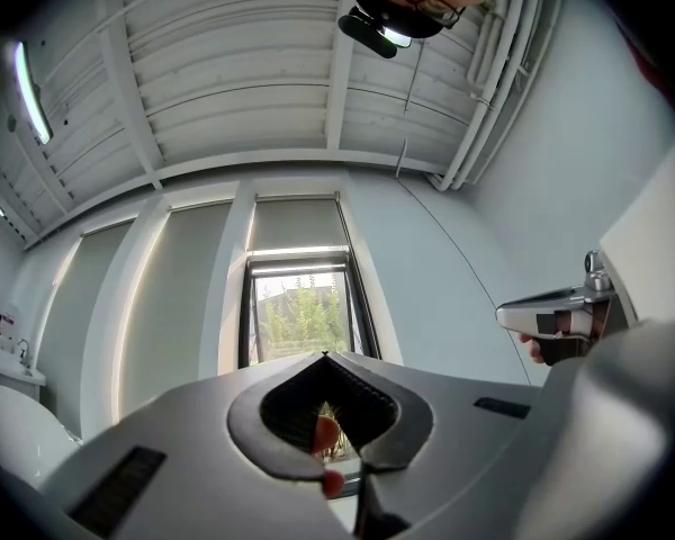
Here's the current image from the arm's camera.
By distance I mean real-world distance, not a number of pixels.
The Euclidean distance from the spot at <305, 156> to the spot at <240, 286> measures 1127 mm.
Of the spot at <352, 330> and the spot at <430, 200>, the camera is farther from the spot at <430, 200>.
The estimated depth of the spot at <240, 286> from the camera is 904 mm.
From the viewpoint of this photo, the spot at <207, 287> is 880 mm away.
The camera sees the spot at <222, 137> at a depth of 1032 mm.
In camera coordinates, the spot at <324, 217> has a depth of 1332 mm.
